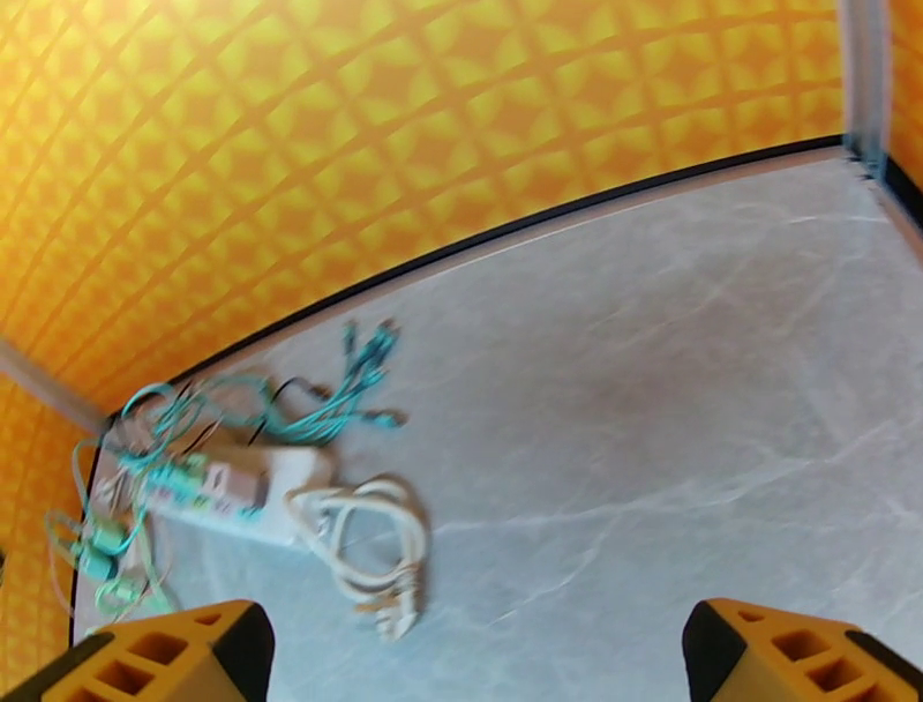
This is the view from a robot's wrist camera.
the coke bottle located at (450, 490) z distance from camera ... not in frame
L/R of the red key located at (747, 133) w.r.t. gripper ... not found
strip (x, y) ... (293, 472)
